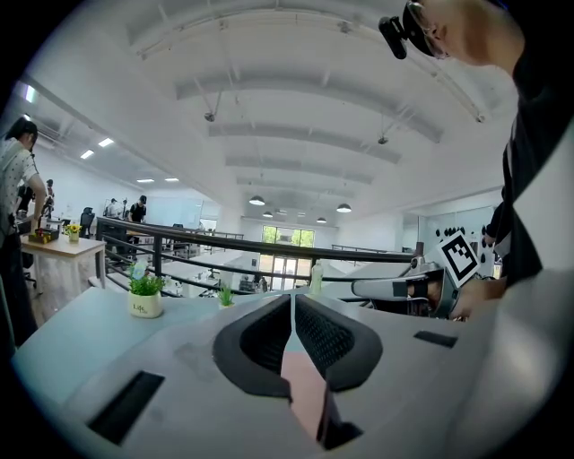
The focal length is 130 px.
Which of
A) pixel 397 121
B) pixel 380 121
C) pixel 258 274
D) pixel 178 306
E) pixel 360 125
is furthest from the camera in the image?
pixel 360 125

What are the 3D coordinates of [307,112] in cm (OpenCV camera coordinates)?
(37.0, -255.4, 241.9)

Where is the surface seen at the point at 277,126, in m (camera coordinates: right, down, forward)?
(-0.318, -2.585, 2.946)

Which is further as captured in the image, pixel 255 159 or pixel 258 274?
pixel 255 159

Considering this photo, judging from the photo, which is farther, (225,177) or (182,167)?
(225,177)

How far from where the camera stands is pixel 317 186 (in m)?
5.605

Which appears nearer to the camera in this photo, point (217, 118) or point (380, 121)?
point (380, 121)

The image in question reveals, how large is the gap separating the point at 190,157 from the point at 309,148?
10.735ft

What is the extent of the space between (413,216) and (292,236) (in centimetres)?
556.6

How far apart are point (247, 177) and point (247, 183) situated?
30.3 cm

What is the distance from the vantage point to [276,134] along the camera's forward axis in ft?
10.089

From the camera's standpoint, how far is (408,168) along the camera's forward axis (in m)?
2.924

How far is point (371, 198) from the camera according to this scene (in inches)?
188.85

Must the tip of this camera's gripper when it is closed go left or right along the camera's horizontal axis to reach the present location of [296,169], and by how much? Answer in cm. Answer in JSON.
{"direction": "right", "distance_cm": 21.0}

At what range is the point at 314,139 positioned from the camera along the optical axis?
312.8 centimetres

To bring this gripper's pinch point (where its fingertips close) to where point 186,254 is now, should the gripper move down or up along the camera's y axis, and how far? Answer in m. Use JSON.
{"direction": "down", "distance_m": 0.684}

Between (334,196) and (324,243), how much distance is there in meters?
2.830

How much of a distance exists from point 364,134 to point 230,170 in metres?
4.752

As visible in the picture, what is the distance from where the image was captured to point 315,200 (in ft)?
21.483

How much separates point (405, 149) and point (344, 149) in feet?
5.708

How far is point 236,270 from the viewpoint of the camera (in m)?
0.991

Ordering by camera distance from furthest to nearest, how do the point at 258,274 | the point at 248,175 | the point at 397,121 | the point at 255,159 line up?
the point at 248,175 > the point at 255,159 > the point at 397,121 > the point at 258,274

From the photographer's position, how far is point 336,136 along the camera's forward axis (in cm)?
306.4

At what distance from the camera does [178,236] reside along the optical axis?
0.957 metres

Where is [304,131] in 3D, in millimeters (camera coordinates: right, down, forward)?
(367, -2525, 3049)

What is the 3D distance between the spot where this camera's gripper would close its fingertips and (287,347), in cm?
35.4

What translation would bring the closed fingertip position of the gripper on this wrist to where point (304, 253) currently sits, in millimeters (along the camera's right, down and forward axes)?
(98, 126, 879)
